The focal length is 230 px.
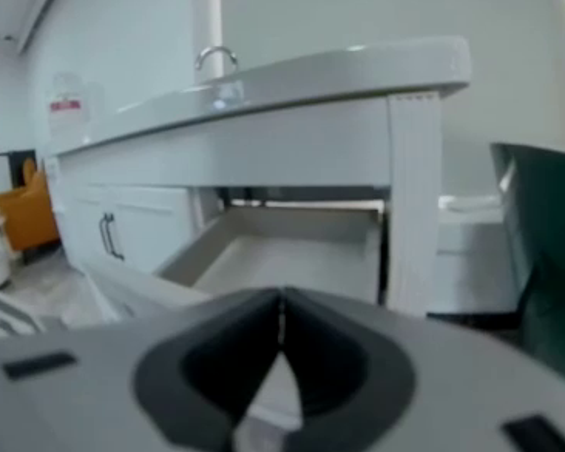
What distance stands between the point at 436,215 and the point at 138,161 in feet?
1.481

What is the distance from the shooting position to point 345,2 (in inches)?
22.65

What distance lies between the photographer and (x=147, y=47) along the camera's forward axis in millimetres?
813

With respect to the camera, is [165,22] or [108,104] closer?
[165,22]

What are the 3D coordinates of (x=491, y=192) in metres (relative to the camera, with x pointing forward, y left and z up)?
(0.657, -0.735, 0.085)

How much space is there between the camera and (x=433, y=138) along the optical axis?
187mm

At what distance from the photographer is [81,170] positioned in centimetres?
48.0

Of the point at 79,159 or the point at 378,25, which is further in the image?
the point at 378,25

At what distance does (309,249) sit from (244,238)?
0.119 metres

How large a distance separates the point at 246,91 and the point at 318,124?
92mm

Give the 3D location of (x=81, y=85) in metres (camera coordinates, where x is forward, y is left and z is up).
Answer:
(1.042, 1.337, 0.853)

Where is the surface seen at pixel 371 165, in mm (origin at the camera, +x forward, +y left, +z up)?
(221, -90, 59)

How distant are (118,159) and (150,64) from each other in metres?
0.832

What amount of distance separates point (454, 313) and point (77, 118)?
7.188ft

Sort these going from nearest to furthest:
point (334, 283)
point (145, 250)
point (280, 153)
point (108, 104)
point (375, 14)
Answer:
point (280, 153)
point (334, 283)
point (145, 250)
point (375, 14)
point (108, 104)

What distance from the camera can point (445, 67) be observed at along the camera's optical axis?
0.154 meters

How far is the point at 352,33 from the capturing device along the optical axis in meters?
0.619

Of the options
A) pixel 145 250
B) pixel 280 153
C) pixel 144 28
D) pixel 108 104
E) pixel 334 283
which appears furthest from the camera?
pixel 108 104

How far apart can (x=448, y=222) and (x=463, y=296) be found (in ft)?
0.936

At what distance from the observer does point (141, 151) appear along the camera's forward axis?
1.152 ft

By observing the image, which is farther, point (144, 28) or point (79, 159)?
point (144, 28)

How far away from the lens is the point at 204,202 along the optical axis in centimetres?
36.8

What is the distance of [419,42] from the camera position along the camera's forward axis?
154 millimetres
